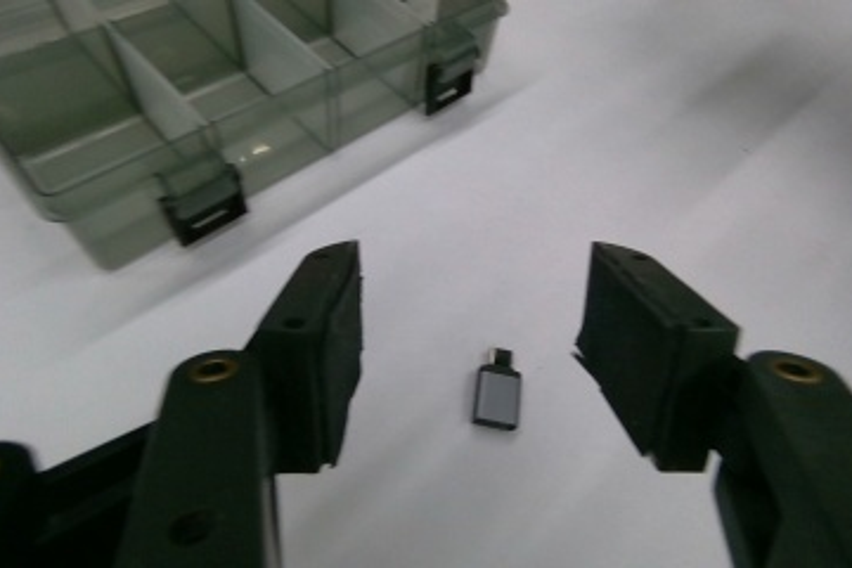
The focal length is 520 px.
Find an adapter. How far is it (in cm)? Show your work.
Pixel: (498, 391)
Edge pixels: (494, 426), (500, 348)
Size in pixels = √((500 − 494)² + (426 − 348)²) = 78 px
Physical size ≈ 2.6 cm
Distance from the camera = focal length × physical size ÷ size in pixels = 520 × 2.6 ÷ 78 = 17.3 cm
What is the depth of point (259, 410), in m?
0.064
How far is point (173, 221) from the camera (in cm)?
16.5
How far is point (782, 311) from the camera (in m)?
0.210
